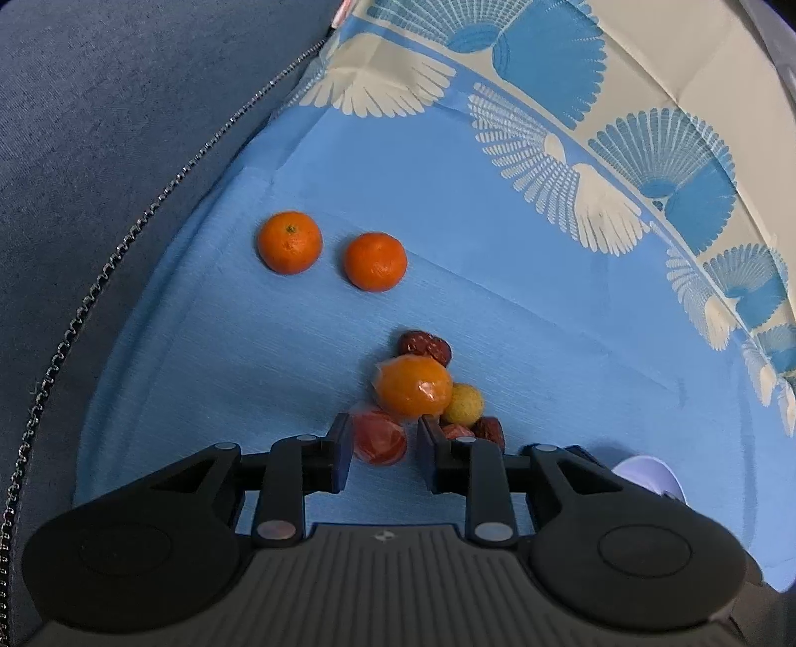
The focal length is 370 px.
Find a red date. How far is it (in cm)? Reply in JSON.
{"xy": [424, 346], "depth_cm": 21.6}
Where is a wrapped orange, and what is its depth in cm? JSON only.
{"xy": [414, 387], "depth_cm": 19.1}
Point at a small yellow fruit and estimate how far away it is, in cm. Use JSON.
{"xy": [463, 404], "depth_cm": 21.0}
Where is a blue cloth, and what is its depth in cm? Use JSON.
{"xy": [498, 209], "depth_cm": 31.1}
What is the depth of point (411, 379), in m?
0.192
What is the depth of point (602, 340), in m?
0.300
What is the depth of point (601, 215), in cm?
36.6
